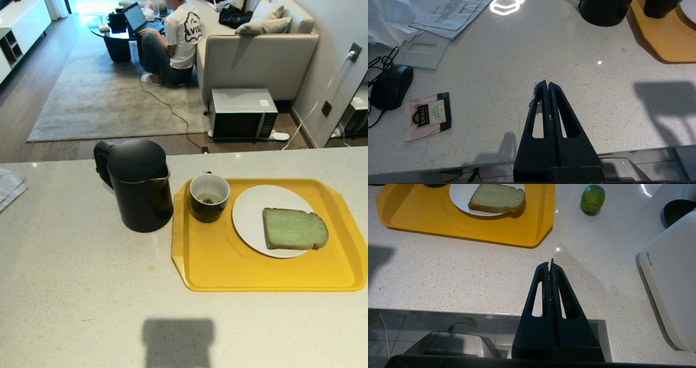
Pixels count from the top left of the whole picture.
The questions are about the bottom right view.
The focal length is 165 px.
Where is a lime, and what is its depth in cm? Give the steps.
Pixel: (593, 198)
Endpoints: (582, 195), (603, 202)
Size in pixels = √((603 − 582)² + (202 − 195)²) = 22 px
Physical size ≈ 6.2 cm
Distance from the camera = focal length × physical size ÷ size in pixels = 165 × 6.2 ÷ 22 = 46.5 cm
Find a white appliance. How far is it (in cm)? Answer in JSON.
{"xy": [672, 278], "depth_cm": 30.9}
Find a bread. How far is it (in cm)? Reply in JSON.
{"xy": [496, 197], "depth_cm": 42.4}
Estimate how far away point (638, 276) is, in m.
0.40
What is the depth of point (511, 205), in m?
0.41
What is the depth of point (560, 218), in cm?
46.0
